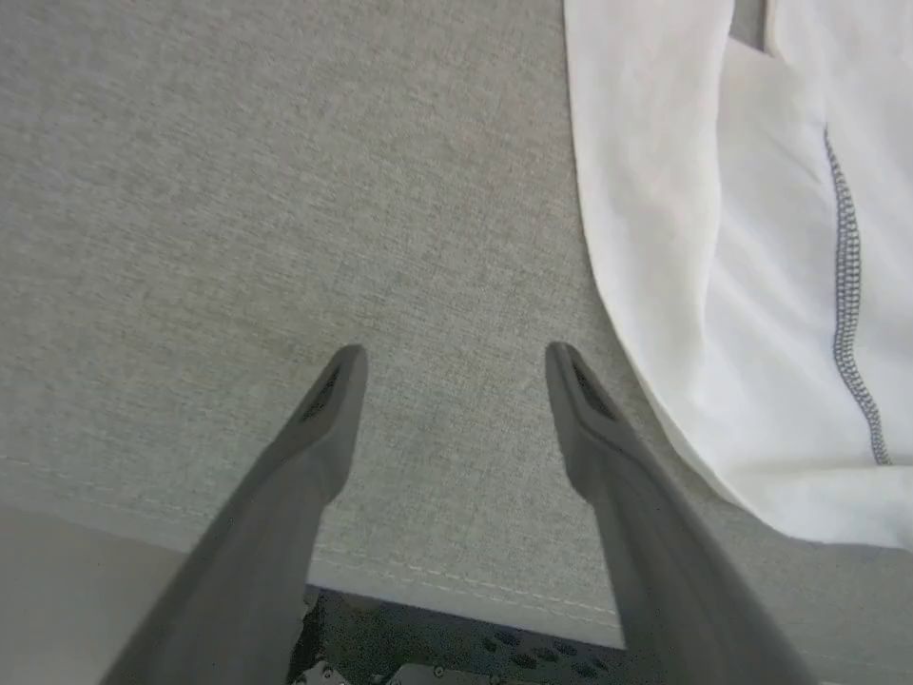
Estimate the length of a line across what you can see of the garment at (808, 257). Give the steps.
Real size ≈ 18.2 cm
Edges: (808, 68), (808, 538)
Size in the image = 538 - 68 = 470 px
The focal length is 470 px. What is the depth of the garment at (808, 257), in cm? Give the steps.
Distance = focal length * real size / size in the image = 470 * 18.2 / 470 = 18.2 cm
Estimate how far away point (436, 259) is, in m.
0.149
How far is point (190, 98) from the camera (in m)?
0.136
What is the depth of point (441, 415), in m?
0.148
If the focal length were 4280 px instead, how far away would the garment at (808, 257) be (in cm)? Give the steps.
Distance = focal length * real size / size in the image = 4280 * 18.2 / 470 = 165.7 cm
